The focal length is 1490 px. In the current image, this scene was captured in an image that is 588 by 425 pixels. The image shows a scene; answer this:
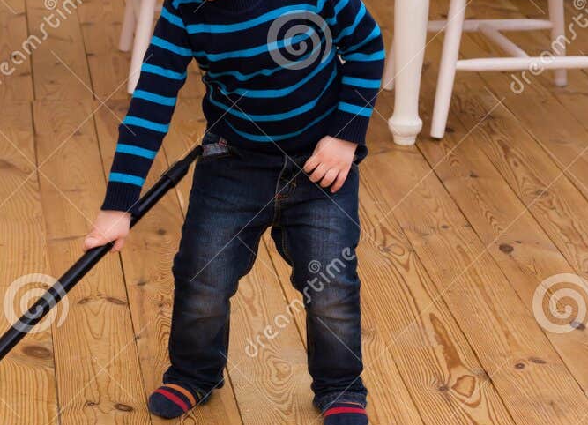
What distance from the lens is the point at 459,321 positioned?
2.10 m

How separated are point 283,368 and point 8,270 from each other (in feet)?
1.60

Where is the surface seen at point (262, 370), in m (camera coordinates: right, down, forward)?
(-0.04, 0.21, 1.95)

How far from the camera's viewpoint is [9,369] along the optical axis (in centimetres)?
192

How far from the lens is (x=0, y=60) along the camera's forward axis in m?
3.18

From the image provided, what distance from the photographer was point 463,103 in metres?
3.00

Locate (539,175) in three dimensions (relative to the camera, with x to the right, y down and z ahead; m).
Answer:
(0.43, -0.06, 2.64)

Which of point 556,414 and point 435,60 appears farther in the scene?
point 435,60

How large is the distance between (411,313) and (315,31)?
1.93 feet

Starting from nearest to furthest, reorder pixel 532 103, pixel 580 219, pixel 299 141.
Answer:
1. pixel 299 141
2. pixel 580 219
3. pixel 532 103

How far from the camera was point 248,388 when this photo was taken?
6.25ft

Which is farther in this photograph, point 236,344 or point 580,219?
point 580,219

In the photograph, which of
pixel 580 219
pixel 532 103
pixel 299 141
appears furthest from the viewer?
pixel 532 103

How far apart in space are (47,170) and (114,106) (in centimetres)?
37

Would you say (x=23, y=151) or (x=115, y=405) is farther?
(x=23, y=151)

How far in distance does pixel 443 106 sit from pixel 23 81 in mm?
884

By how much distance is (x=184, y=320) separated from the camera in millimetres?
1787

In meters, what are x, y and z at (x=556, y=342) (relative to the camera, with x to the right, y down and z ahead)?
(0.35, 0.17, 2.05)

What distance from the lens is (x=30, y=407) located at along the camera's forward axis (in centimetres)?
183

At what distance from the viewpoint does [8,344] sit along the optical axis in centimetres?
157

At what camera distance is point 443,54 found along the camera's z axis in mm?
2756

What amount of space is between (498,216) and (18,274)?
2.60 ft

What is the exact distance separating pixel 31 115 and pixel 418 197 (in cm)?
80
